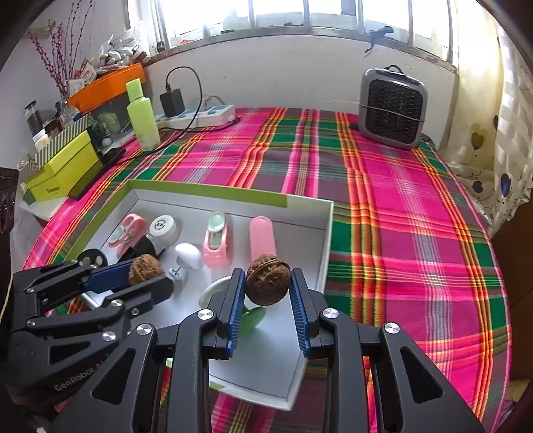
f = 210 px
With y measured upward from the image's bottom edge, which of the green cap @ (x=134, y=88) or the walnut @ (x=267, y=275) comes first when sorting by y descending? the green cap
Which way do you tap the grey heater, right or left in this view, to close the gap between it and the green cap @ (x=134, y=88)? left
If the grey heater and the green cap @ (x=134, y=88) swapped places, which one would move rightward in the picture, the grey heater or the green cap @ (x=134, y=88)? the green cap
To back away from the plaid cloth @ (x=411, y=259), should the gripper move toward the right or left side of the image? left
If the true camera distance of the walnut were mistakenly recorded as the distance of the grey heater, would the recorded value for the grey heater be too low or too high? too low
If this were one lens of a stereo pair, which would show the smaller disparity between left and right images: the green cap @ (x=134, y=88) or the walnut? the green cap
